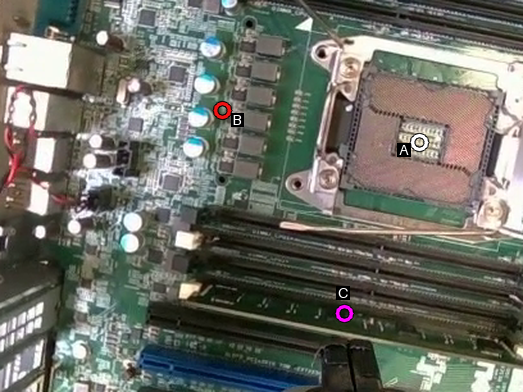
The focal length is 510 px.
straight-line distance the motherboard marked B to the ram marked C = 9.9 cm
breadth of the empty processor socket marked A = 5.8 cm
